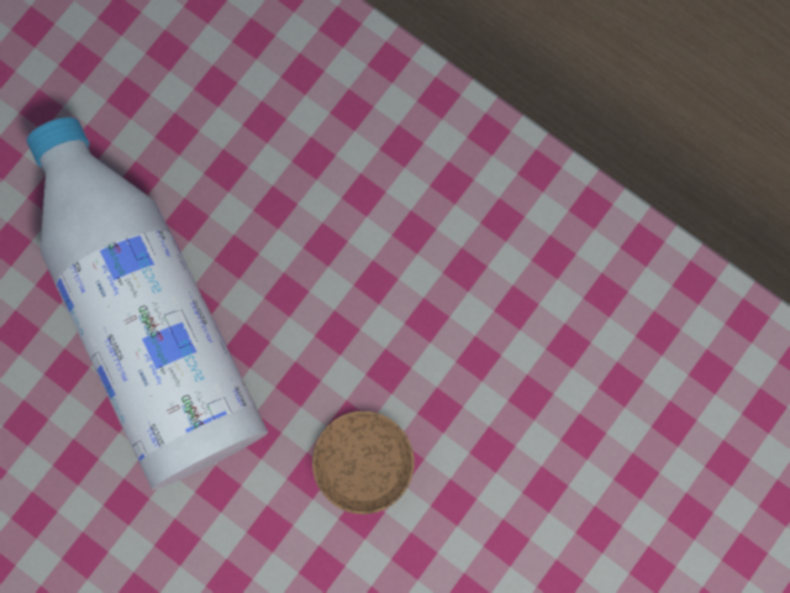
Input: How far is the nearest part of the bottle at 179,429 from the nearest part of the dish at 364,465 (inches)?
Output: 1.1
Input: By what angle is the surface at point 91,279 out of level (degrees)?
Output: 17
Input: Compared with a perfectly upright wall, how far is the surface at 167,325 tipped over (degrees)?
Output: 65
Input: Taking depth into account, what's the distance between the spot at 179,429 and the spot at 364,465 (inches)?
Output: 4.4
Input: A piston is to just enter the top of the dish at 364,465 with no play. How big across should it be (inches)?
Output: 2.1
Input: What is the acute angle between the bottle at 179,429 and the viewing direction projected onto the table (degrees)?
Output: 25
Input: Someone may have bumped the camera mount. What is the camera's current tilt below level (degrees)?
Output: 82
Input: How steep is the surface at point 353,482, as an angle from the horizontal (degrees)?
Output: 0
